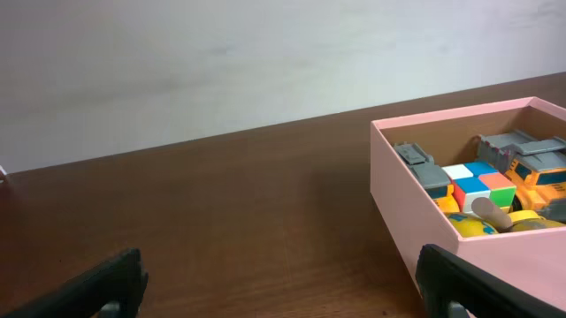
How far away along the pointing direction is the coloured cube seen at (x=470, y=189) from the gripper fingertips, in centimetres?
17.2
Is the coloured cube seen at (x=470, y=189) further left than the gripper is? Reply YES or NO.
NO.
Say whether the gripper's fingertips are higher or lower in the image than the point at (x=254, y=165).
Lower.
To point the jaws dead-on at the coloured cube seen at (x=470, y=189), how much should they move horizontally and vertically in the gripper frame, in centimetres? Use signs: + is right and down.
18.7, 8.0
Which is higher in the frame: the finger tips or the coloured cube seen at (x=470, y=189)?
The coloured cube seen at (x=470, y=189).
